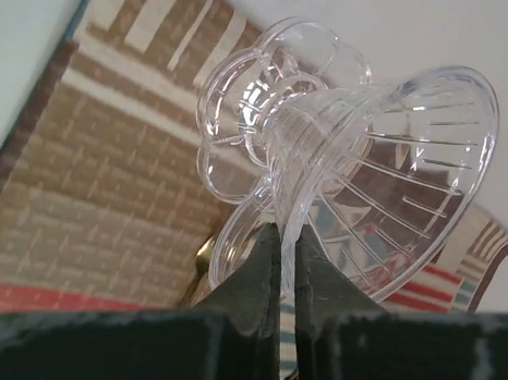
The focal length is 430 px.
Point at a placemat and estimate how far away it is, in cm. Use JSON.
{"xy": [92, 213], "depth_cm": 23.7}
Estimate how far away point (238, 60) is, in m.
0.255
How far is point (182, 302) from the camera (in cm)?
29.3
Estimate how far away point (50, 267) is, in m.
0.233
